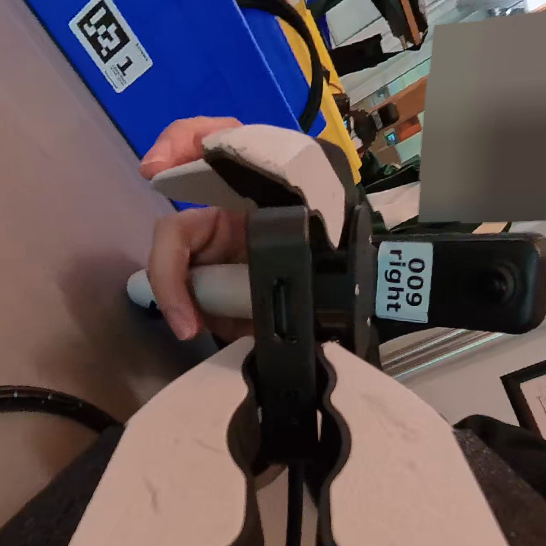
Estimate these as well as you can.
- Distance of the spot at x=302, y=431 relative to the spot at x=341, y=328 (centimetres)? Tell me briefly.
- The spot at x=341, y=328 and the spot at x=302, y=431 sit about 10.5 cm from each other.
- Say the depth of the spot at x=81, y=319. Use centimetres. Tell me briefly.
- The distance between the lens and the spot at x=81, y=319 is 21.9 cm.
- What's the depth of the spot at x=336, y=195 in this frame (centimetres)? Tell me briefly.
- Along the camera's viewing axis, the spot at x=336, y=195 is 19.3 cm out.
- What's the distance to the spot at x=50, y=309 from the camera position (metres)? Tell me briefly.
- The spot at x=50, y=309 sits 0.206 m from the camera.
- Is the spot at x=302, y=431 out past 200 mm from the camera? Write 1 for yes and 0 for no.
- 0
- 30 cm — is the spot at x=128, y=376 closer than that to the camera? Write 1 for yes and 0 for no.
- 1
